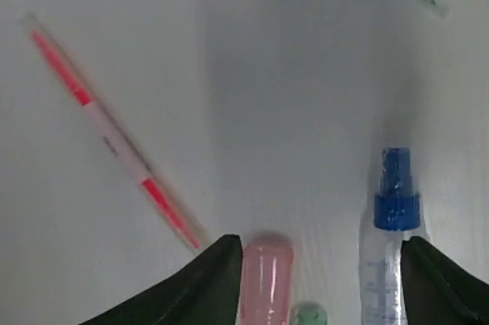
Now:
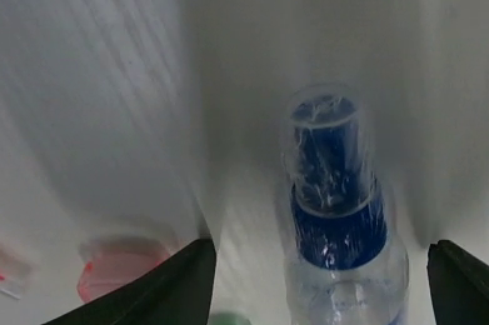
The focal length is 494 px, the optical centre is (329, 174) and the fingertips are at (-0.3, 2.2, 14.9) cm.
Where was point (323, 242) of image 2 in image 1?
[387, 211]
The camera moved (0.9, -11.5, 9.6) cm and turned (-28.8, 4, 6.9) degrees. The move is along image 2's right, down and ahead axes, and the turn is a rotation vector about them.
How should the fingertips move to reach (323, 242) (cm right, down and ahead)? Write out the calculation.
In image 1: (387, 211)
Lens distortion: small
Without the rotation = (387, 211) rotated by (28.8, -4, -6.9) degrees = (344, -56)
Parallax in y = -56 - 242 = -298 px
Pixels from centre = -56 - 174 = -230 px
Depth = (focal length * move down - pixels from centre * move ahead) / parallax = (494 * (-11.5) - (-230) * 9.6) / (-298) = (-5681 - (-2208)) / (-298) = -3473 / (-298) = 11.7 cm
Right of the camera = (x - centre x) * depth / focal length = (323 - 329) * 11.7 / 494 = -0.1 cm
Down from the camera = (y - centre y) * depth / focal length = (242 - 174) * 11.7 / 494 = 1.6 cm
Offset = (right, down, depth) - fingertips = (-0.1, 1.6, 11.7) - (-0.3, 2.2, 14.9) = (0.2, -0.6, -3.2) cm
Would the fingertips close on that exact spot? no
